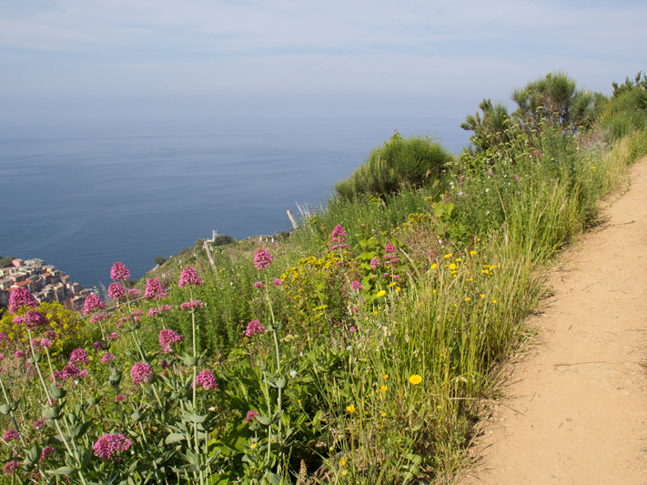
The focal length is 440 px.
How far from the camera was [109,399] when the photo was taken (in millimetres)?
3554

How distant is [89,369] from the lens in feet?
15.8

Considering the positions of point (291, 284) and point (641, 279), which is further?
point (291, 284)

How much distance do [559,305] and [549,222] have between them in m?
1.34

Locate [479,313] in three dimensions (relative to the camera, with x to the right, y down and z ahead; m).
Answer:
(1.20, 0.55, 3.45)

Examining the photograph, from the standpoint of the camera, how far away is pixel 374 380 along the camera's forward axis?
303cm

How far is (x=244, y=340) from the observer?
5.12 m

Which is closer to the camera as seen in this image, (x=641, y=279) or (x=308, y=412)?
(x=308, y=412)

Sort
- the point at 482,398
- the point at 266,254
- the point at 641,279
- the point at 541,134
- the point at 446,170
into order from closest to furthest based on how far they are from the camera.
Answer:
the point at 266,254
the point at 482,398
the point at 641,279
the point at 541,134
the point at 446,170

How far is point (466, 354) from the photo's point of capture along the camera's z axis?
10.2ft

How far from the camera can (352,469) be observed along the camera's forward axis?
2286 millimetres

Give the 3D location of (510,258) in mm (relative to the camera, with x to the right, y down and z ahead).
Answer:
(1707, 150, 4070)

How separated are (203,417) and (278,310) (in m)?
3.83

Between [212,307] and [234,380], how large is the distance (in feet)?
8.93

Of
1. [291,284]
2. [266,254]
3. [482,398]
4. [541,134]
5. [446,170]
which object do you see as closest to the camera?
[266,254]

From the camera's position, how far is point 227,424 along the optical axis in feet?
8.54

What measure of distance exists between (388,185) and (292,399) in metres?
9.30

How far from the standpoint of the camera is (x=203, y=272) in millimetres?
7504

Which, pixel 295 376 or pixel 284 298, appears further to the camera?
pixel 284 298

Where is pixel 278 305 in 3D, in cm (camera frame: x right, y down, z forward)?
(-59, 81, 572)

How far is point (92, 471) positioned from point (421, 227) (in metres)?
4.88

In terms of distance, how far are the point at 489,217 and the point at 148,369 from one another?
4.30 meters

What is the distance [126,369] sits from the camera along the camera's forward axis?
186 inches
